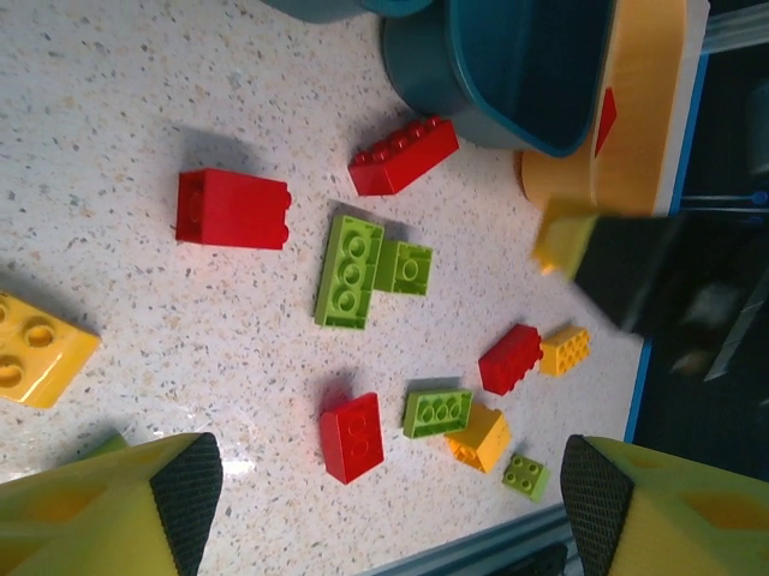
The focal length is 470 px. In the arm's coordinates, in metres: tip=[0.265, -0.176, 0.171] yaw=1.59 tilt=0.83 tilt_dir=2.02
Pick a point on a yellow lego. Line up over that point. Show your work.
Yellow lego: at (43, 351)
Where the gripper would land: (137, 323)
Error right in the picture ~ -0.038 m
Error up in the picture ~ 0.000 m
Picture right, in the arm's axes = (cos(yaw), sin(yaw)) = (cos(1.59), sin(1.59)) = (-0.019, 1.000)
Picture up, in the arm's axes = (-sin(yaw), cos(yaw)) = (-1.000, -0.019)
Move = error right * picture right + error up * picture up = -0.038 * (-0.019, 1.000) + 0.000 * (-1.000, -0.019) = (0.001, -0.038) m
Target = tip + move = (0.265, -0.176) + (0.001, -0.038) = (0.266, -0.214) m
Length of the move = sqrt(0.001**2 + (-0.038)**2) = 0.038 m
Already lined up (within 0.02 m)? 0.038 >= 0.02, so no
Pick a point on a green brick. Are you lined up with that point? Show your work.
Green brick: at (353, 249)
Where the gripper would land: (137, 323)
Error right in the picture ~ 0.118 m
Error up in the picture ~ 0.028 m
Picture right, in the arm's axes = (cos(yaw), sin(yaw)) = (cos(1.59), sin(1.59)) = (-0.019, 1.000)
Picture up, in the arm's axes = (-sin(yaw), cos(yaw)) = (-1.000, -0.019)
Move = error right * picture right + error up * picture up = 0.118 * (-0.019, 1.000) + 0.028 * (-1.000, -0.019) = (-0.030, 0.117) m
Target = tip + move = (0.265, -0.176) + (-0.030, 0.117) = (0.235, -0.059) m
Length of the move = sqrt((-0.030)**2 + 0.117**2) = 0.121 m
Lined up (within 0.02 m)? 0.121 >= 0.02, so no
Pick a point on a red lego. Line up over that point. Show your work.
Red lego: at (228, 209)
Where the gripper would land: (137, 323)
Error right in the picture ~ 0.030 m
Error up in the picture ~ 0.050 m
Picture right, in the arm's axes = (cos(yaw), sin(yaw)) = (cos(1.59), sin(1.59)) = (-0.019, 1.000)
Picture up, in the arm's axes = (-sin(yaw), cos(yaw)) = (-1.000, -0.019)
Move = error right * picture right + error up * picture up = 0.030 * (-0.019, 1.000) + 0.050 * (-1.000, -0.019) = (-0.051, 0.029) m
Target = tip + move = (0.265, -0.176) + (-0.051, 0.029) = (0.214, -0.147) m
Length of the move = sqrt((-0.051)**2 + 0.029**2) = 0.059 m
Already lined up (within 0.02 m)? 0.059 >= 0.02, so no
